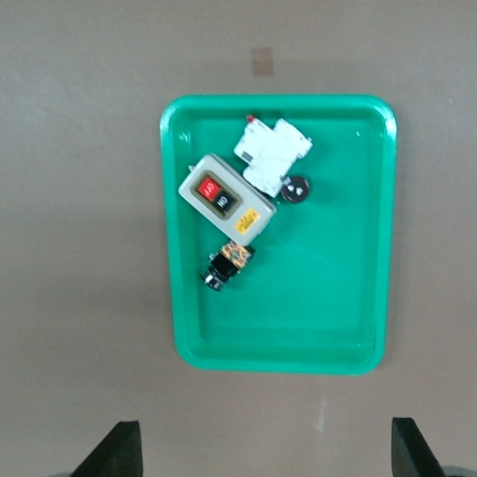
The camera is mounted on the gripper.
left/right shift for the green tray located at [305, 309]: right by 2.3 cm
fingertips to the green tray located at [305, 309] along approach axis: 38.0 cm
